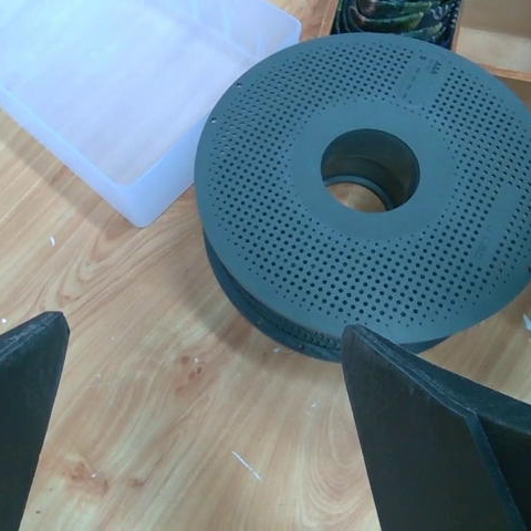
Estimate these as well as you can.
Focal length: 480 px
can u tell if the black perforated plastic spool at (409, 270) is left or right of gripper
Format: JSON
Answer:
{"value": "right"}
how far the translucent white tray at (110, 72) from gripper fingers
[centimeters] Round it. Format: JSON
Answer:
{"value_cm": 31}
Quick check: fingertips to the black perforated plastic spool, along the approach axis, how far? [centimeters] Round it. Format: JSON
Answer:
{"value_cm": 8}
